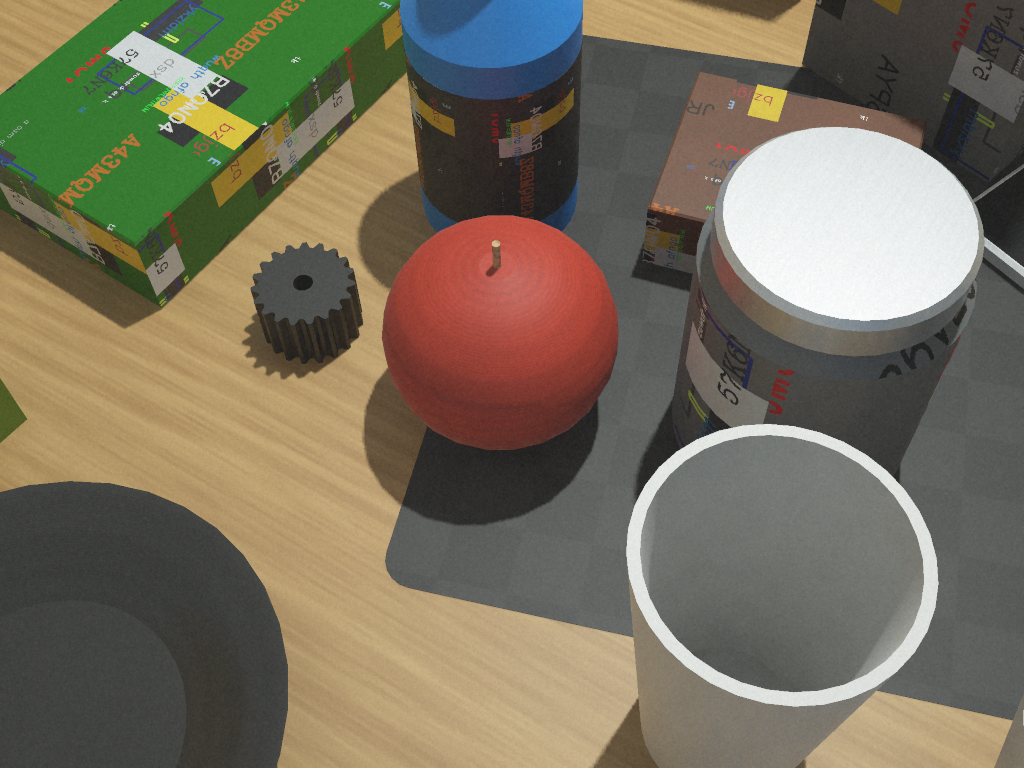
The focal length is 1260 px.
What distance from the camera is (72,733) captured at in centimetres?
36.8

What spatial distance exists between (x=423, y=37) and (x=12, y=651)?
227 mm

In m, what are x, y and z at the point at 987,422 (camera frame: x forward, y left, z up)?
(0.423, -0.160, -0.013)

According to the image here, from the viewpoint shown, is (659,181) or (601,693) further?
(659,181)

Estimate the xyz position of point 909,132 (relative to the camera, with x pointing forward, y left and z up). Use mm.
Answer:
(455, -143, 91)

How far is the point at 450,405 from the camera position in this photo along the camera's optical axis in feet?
1.24

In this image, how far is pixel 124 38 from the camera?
1.583 feet

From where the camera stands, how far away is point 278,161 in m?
0.47

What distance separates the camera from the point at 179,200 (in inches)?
17.20

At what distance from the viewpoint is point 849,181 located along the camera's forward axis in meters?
0.34

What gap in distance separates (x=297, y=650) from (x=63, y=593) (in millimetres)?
76

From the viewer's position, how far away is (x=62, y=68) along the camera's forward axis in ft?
1.55

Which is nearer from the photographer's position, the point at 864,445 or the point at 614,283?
the point at 864,445

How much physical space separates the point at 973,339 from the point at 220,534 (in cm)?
26.4

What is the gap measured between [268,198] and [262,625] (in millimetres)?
181

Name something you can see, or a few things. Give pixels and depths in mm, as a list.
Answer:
- cup (770, 594): 347 mm
- gear (307, 302): 428 mm

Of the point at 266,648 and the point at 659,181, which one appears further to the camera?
the point at 659,181

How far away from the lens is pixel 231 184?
456 millimetres
